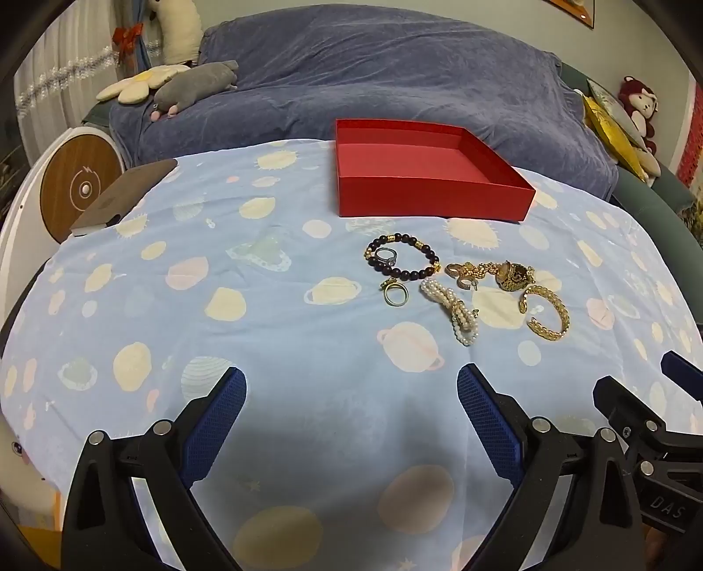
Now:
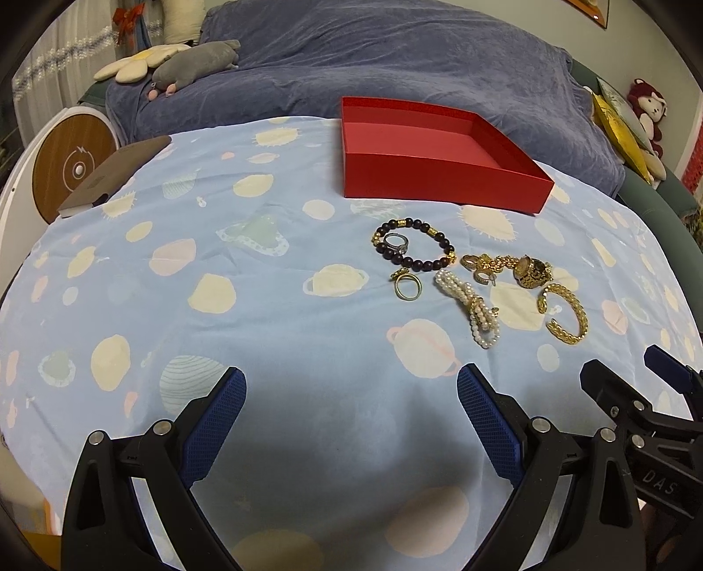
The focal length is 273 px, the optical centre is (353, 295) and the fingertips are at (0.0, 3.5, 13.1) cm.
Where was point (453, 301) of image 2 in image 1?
[437, 305]
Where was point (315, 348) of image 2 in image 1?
[314, 349]
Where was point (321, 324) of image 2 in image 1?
[320, 328]
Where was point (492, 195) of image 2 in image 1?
[477, 207]
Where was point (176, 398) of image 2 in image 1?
[196, 392]
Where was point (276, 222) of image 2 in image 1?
[279, 241]
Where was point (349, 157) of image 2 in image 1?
[343, 180]
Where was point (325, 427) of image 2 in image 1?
[322, 417]
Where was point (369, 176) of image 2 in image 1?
[362, 197]
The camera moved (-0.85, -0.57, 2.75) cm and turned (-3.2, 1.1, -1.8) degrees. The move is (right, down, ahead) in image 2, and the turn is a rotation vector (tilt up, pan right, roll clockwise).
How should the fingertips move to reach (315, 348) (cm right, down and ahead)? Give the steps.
In image 1: (314, 349)
Lens distortion: small
Corrected for the turn = (314, 349) rotated by (3.2, -1.1, 1.8) degrees = (308, 332)
Shift in y = 332 - 348 = -16 px
Pixels from centre = 332 - 295 = 37 px
Depth = (focal length · move down - pixels from centre · move ahead) / shift = (273 · (-0.57) - 37 · 2.75) / (-16) = (-155.61 - 101.75) / (-16) = -257.36 / (-16) = 16.1 cm
Right of the camera = (x - centre x) · depth / focal length = (315 - 353) · 16.1 / 273 = -2.2 cm
Down from the camera = (y - centre y) · depth / focal length = (348 - 295) · 16.1 / 273 = 3.1 cm
From the fingertips = (right, down, depth) - fingertips = (-2.2, 3.1, 16.1) - (0.0, 3.5, 13.1) = (-2.2, -0.4, 3.0) cm
Between the fingers? no
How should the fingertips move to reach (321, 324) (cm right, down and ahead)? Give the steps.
In image 1: (320, 328)
Lens distortion: small
Corrected for the turn = (320, 328) rotated by (3.2, -1.1, 1.8) degrees = (314, 312)
Shift in y = 312 - 324 = -12 px
Pixels from centre = 312 - 295 = 17 px
Depth = (focal length · move down - pixels from centre · move ahead) / shift = (273 · (-0.57) - 17 · 2.75) / (-12) = (-155.61 - 46.75) / (-12) = -202.36 / (-12) = 16.9 cm
Right of the camera = (x - centre x) · depth / focal length = (321 - 353) · 16.9 / 273 = -2.0 cm
Down from the camera = (y - centre y) · depth / focal length = (324 - 295) · 16.9 / 273 = 1.8 cm
From the fingertips = (right, down, depth) - fingertips = (-2.0, 1.8, 16.9) - (0.0, 3.5, 13.1) = (-2.0, -1.7, 3.8) cm
Between the fingers? no
